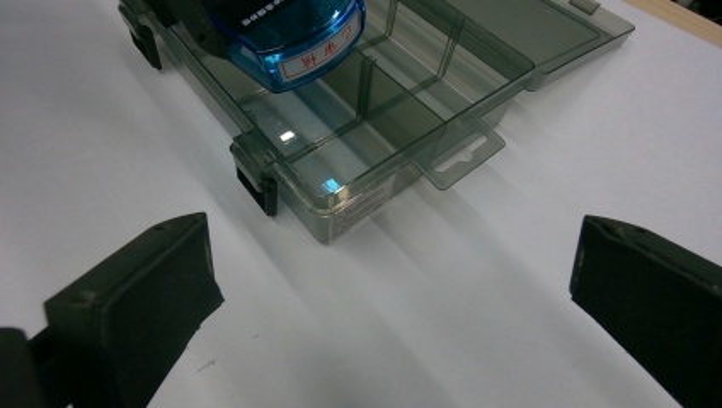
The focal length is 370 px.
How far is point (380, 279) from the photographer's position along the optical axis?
0.518 feet

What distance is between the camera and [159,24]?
0.178 metres

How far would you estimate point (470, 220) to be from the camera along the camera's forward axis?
177 mm

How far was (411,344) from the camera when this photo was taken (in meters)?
0.145

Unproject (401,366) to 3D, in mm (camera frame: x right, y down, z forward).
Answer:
(16, 62, 141)

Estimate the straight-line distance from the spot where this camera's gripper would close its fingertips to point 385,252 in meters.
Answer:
0.054

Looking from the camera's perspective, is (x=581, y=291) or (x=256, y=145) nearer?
(x=581, y=291)

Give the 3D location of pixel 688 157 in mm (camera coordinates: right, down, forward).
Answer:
(189, -27, 211)

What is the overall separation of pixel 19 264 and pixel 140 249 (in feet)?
0.411

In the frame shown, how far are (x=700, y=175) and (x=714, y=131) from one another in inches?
1.66

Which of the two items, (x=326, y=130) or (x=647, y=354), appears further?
(x=326, y=130)

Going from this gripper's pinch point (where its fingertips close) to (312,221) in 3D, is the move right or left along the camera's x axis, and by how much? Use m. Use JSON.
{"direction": "left", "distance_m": 0.029}

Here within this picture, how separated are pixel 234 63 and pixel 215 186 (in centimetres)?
6.1

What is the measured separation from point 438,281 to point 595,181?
109mm

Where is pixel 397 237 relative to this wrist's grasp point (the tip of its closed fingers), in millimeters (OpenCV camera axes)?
(8, 7, 56)

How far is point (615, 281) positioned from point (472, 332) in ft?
0.267

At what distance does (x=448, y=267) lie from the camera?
163 mm

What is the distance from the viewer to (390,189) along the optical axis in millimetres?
166

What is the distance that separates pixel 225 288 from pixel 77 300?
99 mm

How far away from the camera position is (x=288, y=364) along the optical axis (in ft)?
0.452

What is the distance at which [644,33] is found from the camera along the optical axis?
0.893 ft

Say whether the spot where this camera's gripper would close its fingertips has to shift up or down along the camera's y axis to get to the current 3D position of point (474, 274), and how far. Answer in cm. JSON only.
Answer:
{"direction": "down", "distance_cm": 2.3}

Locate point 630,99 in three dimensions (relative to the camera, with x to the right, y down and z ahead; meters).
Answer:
(0.172, -0.067, 0.233)

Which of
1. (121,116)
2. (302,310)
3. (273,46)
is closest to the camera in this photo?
(273,46)

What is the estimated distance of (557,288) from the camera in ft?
0.535

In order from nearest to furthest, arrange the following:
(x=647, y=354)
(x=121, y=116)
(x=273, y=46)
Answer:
(x=647, y=354) < (x=273, y=46) < (x=121, y=116)

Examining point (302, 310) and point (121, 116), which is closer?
point (302, 310)
